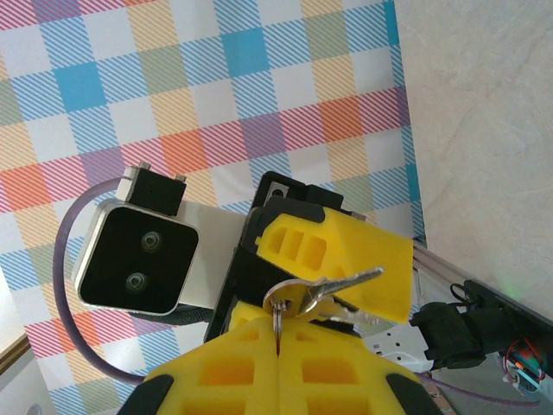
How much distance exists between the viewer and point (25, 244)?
747mm

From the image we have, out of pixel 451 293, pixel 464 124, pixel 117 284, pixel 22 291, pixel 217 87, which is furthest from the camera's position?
pixel 22 291

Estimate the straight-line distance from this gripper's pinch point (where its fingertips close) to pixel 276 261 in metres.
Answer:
0.040

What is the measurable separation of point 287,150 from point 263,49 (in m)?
0.216

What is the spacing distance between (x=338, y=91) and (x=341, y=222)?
0.689 metres

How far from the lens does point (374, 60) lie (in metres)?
0.731

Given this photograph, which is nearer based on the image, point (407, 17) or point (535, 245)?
point (535, 245)

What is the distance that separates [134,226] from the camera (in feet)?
0.466

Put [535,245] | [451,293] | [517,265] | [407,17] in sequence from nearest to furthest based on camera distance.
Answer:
[535,245] → [517,265] → [407,17] → [451,293]

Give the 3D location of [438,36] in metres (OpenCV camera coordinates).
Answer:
(0.263, -0.272, 0.533)

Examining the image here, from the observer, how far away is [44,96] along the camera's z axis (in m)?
0.697

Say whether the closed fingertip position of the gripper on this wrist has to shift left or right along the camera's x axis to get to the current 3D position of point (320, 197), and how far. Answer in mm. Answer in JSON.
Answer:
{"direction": "right", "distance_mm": 24}

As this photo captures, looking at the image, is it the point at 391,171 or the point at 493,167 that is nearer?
the point at 493,167

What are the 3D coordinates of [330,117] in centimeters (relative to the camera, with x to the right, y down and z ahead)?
(12.7, -20.1, 74.5)

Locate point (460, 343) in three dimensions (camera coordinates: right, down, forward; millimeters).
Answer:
(255, 183, 455)

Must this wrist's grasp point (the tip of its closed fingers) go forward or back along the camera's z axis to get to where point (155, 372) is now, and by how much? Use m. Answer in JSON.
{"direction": "back", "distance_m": 0.027}

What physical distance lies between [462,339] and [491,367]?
21.3 centimetres

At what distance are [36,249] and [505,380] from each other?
946mm

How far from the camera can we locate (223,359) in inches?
2.83

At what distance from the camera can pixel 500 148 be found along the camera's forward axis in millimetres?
452

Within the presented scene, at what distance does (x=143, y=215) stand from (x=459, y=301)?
0.668 metres

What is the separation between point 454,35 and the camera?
1.625 ft

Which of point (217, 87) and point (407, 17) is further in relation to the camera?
point (217, 87)

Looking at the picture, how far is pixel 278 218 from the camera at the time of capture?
136 millimetres

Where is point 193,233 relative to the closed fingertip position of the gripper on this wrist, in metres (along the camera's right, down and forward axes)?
(-0.038, -0.023, 0.064)

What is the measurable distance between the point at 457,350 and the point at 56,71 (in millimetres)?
871

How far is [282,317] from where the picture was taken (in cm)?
8.7
